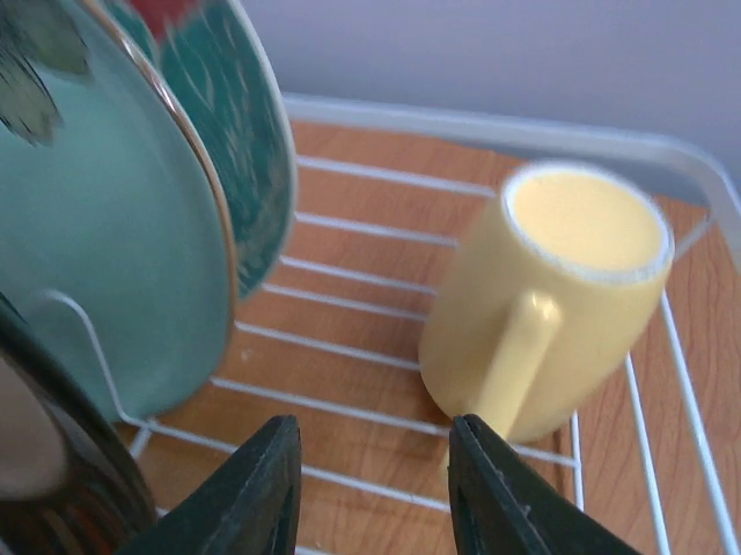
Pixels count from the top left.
> Loading items starting from the right side of the image, is the mug near column 549, row 294 loaded after or before the teal flower near column 39, row 34?
before
> Sorting detections by x descending, would the mint-green plate near column 114, row 216 come before or after an object sitting exactly at the image centre?
after
> If the arm swaps the places of the mug near column 549, row 294 and the teal flower near column 39, row 34, which way does the mug near column 549, row 294 travel in the image, left or right?
left
> Reading the photo as a north-up map, which of the teal flower near column 39, row 34 or the mug near column 549, row 294 would you reach first when walking in from its southern edge?
the mug
